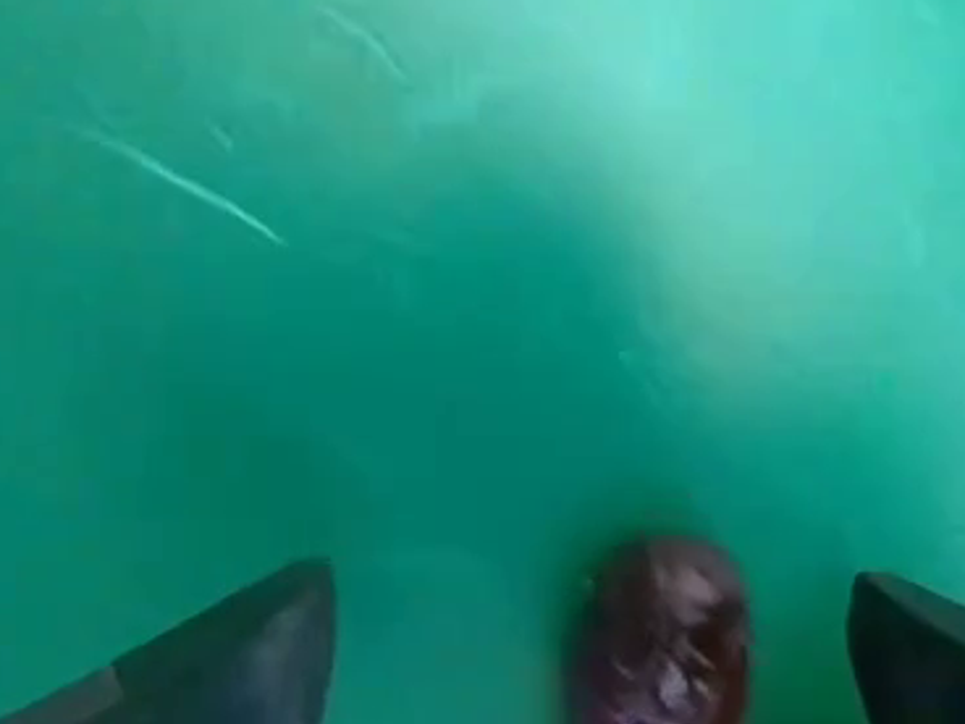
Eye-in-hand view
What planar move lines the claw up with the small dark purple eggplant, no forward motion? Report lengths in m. Getting the TCP in line with the small dark purple eggplant takes 0.005 meters to the right and 0.009 meters down.
